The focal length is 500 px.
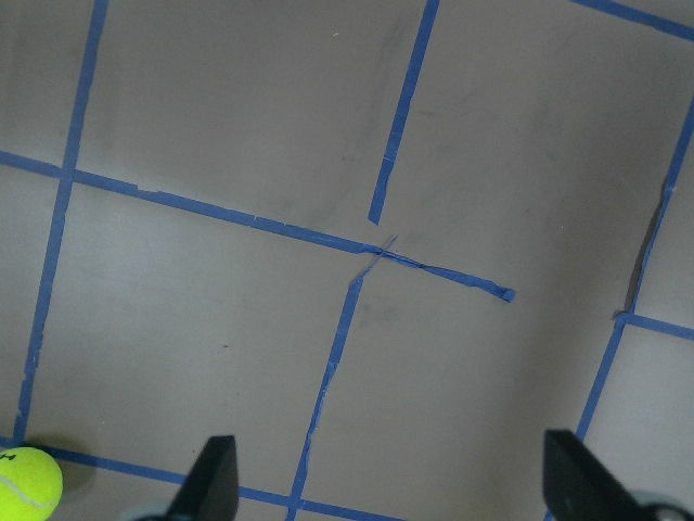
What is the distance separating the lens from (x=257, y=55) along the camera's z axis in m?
0.392

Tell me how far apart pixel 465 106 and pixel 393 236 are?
0.393 ft

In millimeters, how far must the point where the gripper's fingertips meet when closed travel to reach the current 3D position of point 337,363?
281

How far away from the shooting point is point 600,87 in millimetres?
413

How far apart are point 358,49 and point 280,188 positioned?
12.5 centimetres

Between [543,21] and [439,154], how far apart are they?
13.3cm

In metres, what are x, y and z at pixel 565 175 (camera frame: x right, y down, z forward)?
(0.182, -0.072, 0.424)

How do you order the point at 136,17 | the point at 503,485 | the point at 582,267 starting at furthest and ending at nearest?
the point at 503,485
the point at 582,267
the point at 136,17

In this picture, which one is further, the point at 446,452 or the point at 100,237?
the point at 446,452

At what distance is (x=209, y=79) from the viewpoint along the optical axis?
393 mm

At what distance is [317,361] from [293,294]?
6.3 cm

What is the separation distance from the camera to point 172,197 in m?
0.407

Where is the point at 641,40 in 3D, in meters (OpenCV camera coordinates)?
(0.238, -0.179, 0.409)

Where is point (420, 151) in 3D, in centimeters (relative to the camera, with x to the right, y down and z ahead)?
(5.8, -8.9, 41.3)

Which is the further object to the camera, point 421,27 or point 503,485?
point 503,485

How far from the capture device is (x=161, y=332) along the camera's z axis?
0.425m

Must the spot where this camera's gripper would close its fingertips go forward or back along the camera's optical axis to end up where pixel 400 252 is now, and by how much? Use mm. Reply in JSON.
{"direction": "forward", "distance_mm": 266}

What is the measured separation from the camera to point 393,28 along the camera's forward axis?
395 mm

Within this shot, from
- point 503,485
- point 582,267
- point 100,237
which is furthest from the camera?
point 503,485

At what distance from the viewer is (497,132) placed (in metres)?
0.414

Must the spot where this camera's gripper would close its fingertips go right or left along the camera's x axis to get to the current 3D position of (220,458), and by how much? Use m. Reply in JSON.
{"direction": "left", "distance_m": 0.045}

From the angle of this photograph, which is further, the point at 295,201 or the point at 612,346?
the point at 612,346

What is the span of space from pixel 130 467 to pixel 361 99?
373 mm

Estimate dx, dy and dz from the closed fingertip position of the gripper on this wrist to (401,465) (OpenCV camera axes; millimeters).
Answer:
(36, 128, 299)

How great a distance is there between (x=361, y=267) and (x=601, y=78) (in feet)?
0.821

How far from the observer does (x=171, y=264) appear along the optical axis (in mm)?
416

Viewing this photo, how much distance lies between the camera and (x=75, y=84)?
0.387 m
